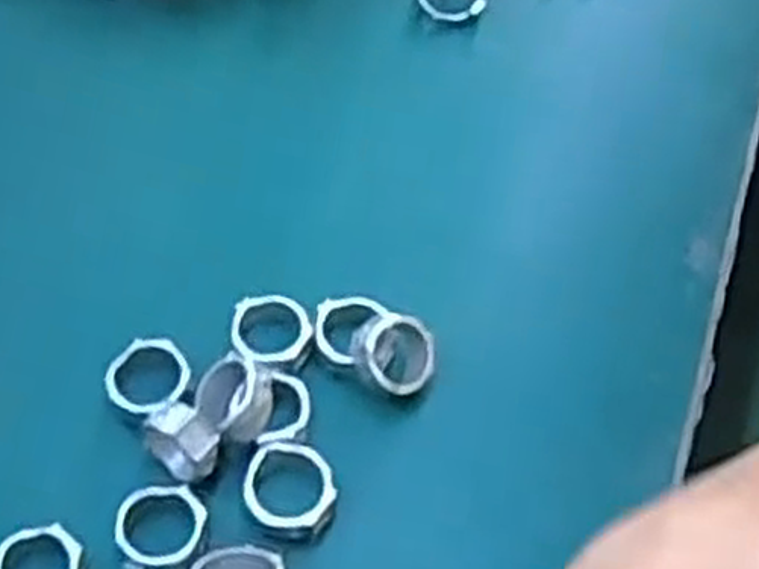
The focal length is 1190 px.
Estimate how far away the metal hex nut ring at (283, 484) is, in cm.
29.0
